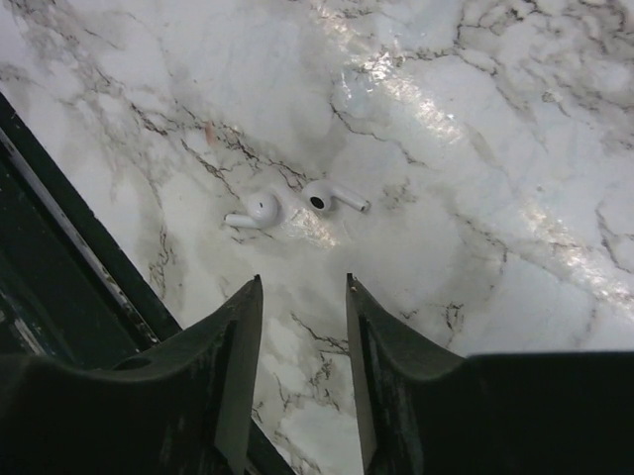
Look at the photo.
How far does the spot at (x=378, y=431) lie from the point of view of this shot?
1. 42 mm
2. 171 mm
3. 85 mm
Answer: 3. 85 mm
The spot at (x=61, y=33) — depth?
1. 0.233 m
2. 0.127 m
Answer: 1. 0.233 m
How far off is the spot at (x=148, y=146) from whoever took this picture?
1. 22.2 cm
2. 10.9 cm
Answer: 1. 22.2 cm
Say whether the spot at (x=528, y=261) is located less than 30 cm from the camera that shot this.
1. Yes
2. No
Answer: 1. Yes
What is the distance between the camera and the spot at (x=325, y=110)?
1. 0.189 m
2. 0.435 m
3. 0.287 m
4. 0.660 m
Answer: 1. 0.189 m
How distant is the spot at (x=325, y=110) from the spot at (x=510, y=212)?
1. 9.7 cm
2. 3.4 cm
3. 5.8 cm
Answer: 1. 9.7 cm
